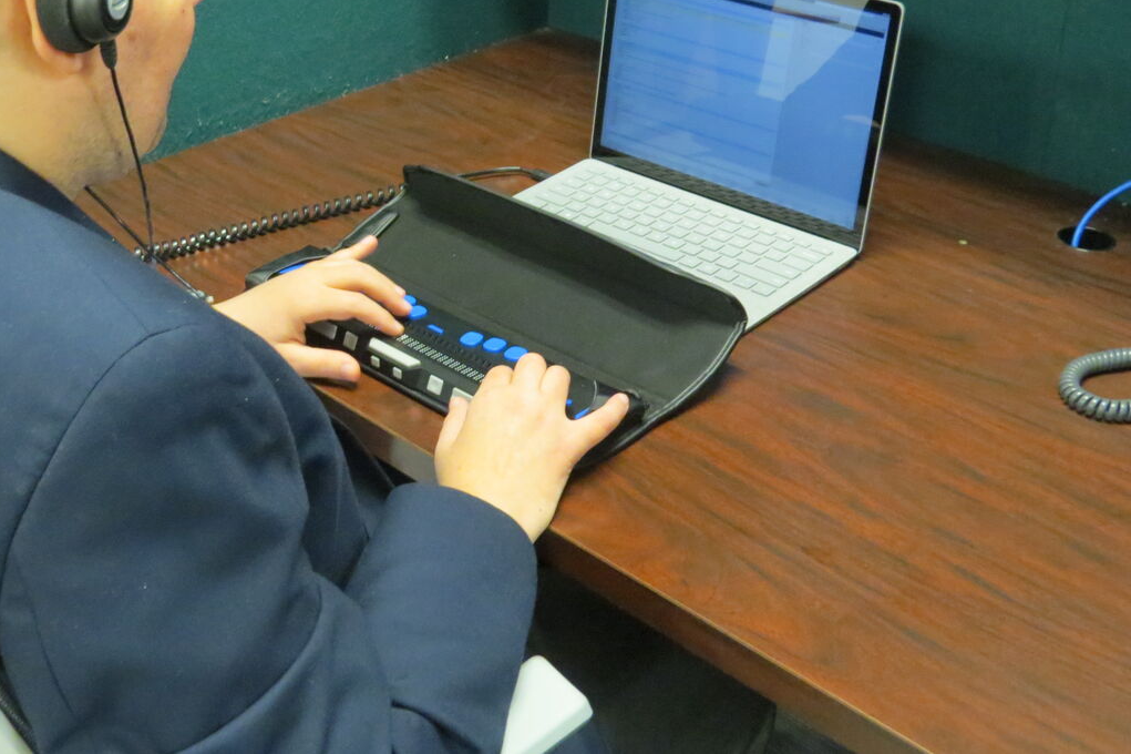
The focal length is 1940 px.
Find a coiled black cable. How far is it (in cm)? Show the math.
Pixel: (302, 216)
Edges: (135, 253), (546, 173)
Apparent size = sqrt((546 - 135)^2 + (253 - 173)^2) = 419 px
True size ≈ 33.8 cm
Distance = focal length * true size / apparent size = 1940 * 33.8 / 419 = 156.5 cm
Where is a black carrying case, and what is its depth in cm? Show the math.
Pixel: (558, 294)
Edges: (379, 210), (713, 369)
Apparent size = sqrt((713 - 379)^2 + (369 - 210)^2) = 370 px
True size ≈ 26.8 cm
Distance = focal length * true size / apparent size = 1940 * 26.8 / 370 = 140.5 cm
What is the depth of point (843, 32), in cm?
147.1
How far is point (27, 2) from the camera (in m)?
1.097
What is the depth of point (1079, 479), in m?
1.249
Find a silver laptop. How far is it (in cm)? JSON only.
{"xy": [733, 123], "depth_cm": 155.7}
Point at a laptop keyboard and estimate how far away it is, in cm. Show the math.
Pixel: (685, 228)
Edges: (531, 194), (810, 268)
Apparent size = sqrt((810 - 531)^2 + (268 - 194)^2) = 289 px
True size ≈ 22.8 cm
Distance = focal length * true size / apparent size = 1940 * 22.8 / 289 = 153.1 cm
